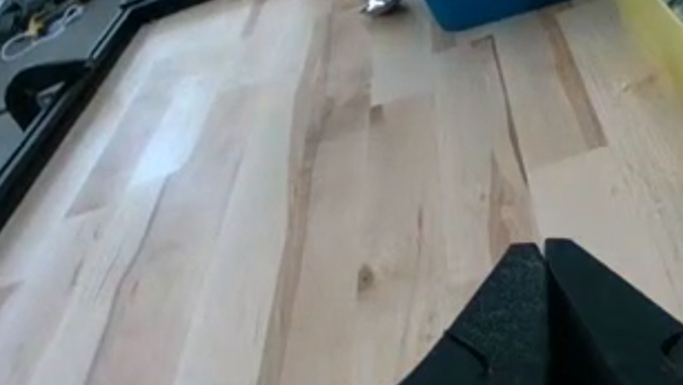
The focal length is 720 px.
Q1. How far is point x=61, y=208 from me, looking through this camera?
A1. About 53.1cm

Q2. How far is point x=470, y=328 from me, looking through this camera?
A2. About 7.6cm

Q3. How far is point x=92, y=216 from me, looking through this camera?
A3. About 50.4cm

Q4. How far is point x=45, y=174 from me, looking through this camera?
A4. About 58.6cm

